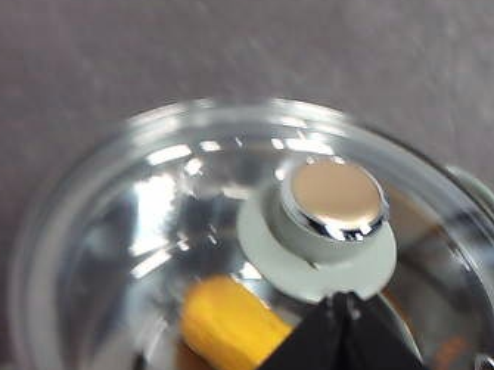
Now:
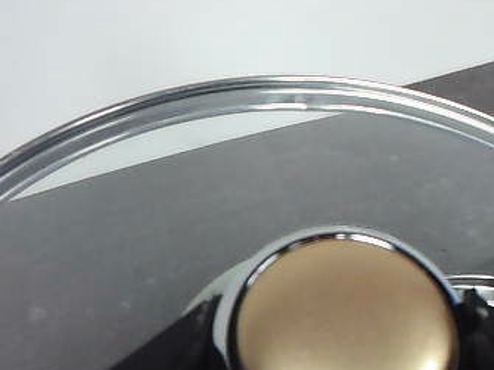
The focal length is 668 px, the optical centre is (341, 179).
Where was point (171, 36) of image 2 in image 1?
out of view
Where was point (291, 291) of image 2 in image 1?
moved
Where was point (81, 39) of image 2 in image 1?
out of view
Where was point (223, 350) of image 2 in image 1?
on the gripper
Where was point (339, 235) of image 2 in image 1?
moved
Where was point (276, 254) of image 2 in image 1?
moved
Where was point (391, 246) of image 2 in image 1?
moved
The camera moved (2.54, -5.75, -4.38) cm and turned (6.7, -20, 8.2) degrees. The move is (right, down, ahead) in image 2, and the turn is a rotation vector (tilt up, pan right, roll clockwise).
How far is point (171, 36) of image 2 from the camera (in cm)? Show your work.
In image 1: out of view, so can't triangulate
Depth ≈ 73.2 cm
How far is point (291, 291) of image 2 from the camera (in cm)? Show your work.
In image 1: it moved, so can't triangulate
Depth ≈ 10.9 cm
